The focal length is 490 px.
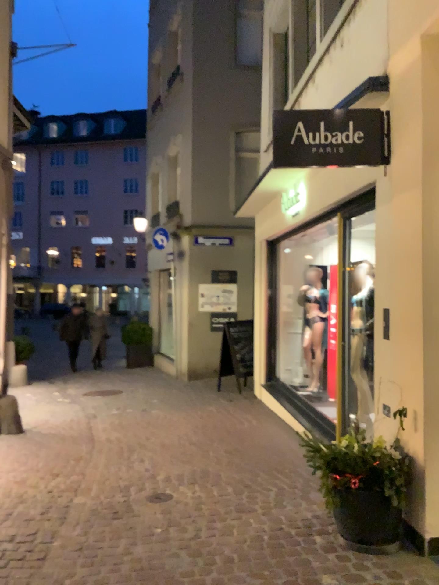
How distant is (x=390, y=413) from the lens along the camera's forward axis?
9.53 ft

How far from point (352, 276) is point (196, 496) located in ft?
7.68

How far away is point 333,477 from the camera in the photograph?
2822mm

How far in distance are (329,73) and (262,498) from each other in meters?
3.54

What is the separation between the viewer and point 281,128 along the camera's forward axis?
10.7ft

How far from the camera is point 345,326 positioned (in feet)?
14.8

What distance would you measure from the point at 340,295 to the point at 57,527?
3.03 metres

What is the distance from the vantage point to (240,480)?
12.8 ft

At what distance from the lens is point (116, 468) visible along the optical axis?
14.0 feet

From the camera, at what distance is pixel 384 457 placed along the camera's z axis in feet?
8.96

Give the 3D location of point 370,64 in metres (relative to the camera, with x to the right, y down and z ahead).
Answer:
(1.04, -1.52, 3.34)

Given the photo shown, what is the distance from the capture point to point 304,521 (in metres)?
3.12

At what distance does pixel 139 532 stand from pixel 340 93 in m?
3.58

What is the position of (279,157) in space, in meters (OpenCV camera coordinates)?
(0.40, -0.85, 3.24)

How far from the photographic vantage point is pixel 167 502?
3.49m

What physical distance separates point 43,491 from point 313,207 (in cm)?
348

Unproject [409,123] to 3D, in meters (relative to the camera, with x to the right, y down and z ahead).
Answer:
(1.09, -0.93, 2.78)

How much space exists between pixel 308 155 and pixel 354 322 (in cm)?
181
